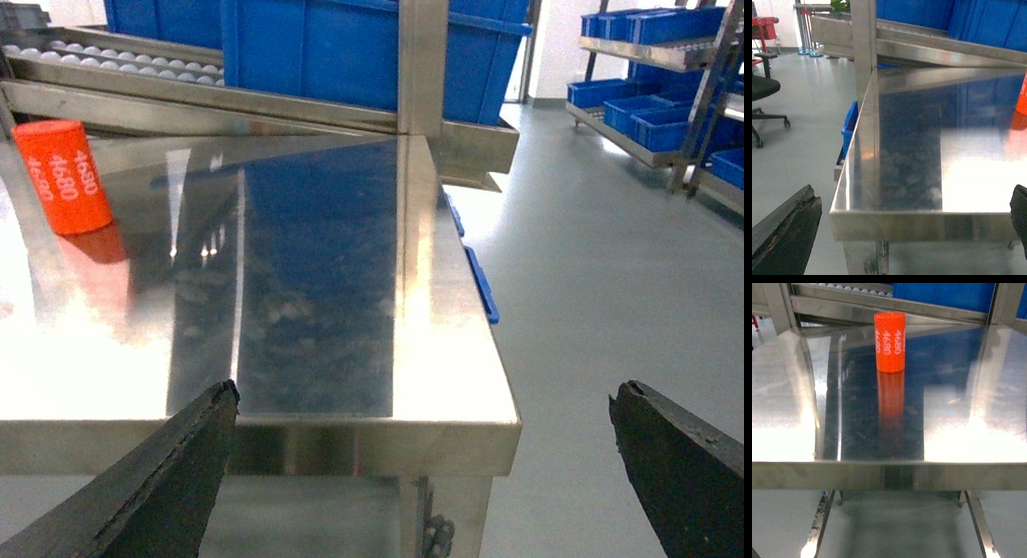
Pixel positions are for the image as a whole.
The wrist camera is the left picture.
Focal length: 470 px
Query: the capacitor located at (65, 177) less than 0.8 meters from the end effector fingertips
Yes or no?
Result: Yes.
